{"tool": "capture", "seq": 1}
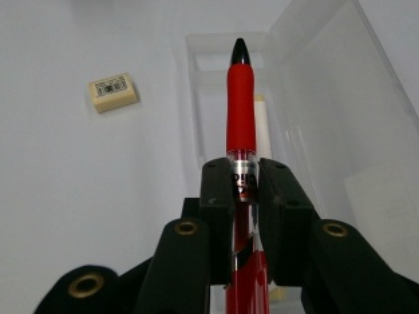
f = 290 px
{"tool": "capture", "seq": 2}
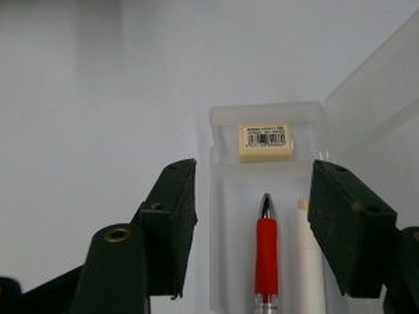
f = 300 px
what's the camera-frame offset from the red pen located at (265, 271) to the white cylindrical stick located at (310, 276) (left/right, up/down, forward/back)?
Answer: Right by 22mm, then down by 2mm, then back by 4mm.
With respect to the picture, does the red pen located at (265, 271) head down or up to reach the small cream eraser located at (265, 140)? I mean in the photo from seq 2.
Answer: Up.
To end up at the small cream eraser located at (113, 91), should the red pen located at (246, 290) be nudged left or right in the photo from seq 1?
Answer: Left.
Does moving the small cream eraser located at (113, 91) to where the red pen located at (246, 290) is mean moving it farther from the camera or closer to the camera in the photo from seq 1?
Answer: Closer.
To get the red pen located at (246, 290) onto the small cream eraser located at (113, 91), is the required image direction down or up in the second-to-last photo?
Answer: Up.
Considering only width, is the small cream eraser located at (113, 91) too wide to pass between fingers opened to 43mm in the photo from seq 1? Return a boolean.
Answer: False
